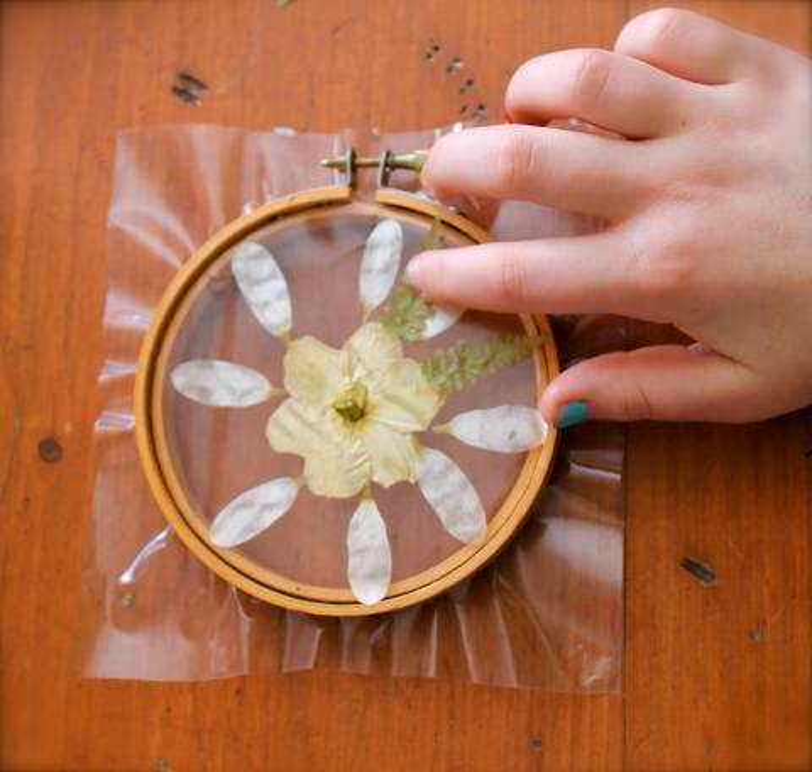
Q: Quick one: depth of the wooden embroidery hoop located at (163, 456), in centimetres? Number only.
A: 34.4
Q: depth of the brass hardware located at (378, 163)
Answer in centimetres. Number only.
A: 34.9
Q: Estimate the camera's range to the clear plastic sheet located at (246, 634). Answer in centimetres. Number only.
A: 35.1
Q: What's the distance from my viewpoint to the petal arrangement located at (361, 408), in centimetres? Number only.
A: 34.6
Q: Estimate how far from the lens the spot at pixel (44, 413) is. Answer in centimetres. Number only.
A: 36.6
Q: Calculate the distance from the clear plastic sheet located at (246, 634) to the petal arrangement located at (361, 408). Answer in centimetres. Number only.
A: 6.4
